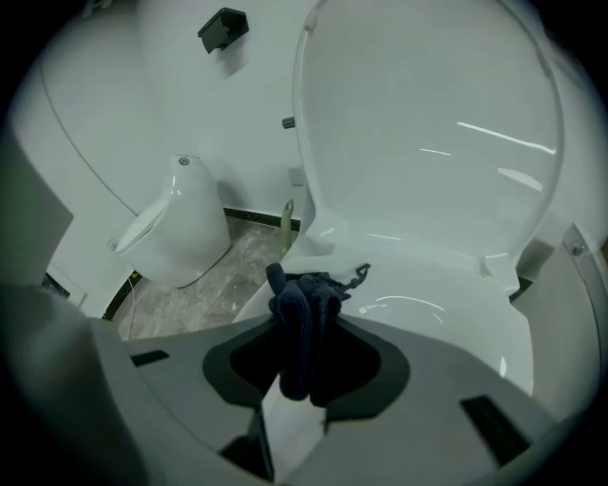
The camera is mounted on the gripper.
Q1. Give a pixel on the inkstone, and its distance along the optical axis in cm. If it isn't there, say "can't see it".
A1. can't see it

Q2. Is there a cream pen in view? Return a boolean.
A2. False

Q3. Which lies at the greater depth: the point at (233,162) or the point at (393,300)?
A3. The point at (233,162).

